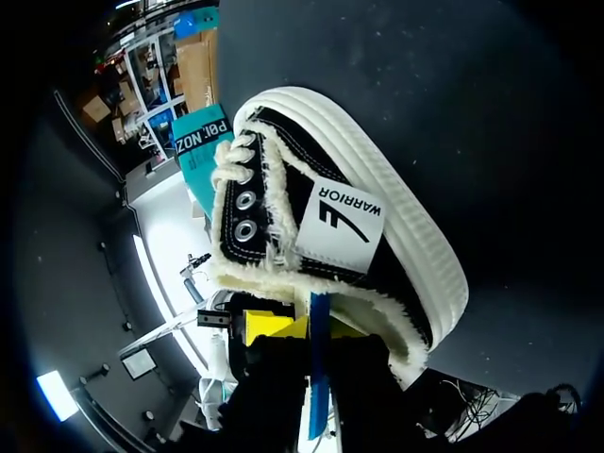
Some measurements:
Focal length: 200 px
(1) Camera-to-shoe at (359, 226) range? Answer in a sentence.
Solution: The estimated depth of the shoe at (359, 226) from the camera is 3.5 in.
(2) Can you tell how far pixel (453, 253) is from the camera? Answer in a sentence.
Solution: In this image, the depth of pixel (453, 253) is roughly 3.3 in.
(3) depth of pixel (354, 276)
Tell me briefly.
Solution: Pixel (354, 276) appears at a camera distance of 3.4 in.
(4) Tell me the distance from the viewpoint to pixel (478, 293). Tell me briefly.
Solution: Pixel (478, 293) sits 3.4 in from the camera.
